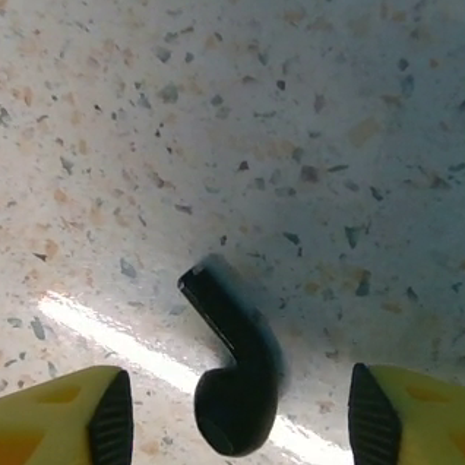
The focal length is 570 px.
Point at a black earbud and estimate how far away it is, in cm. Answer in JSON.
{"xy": [234, 395], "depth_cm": 10.1}
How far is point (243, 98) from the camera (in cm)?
10.0
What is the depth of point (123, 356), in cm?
11.6
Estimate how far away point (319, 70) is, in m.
0.095
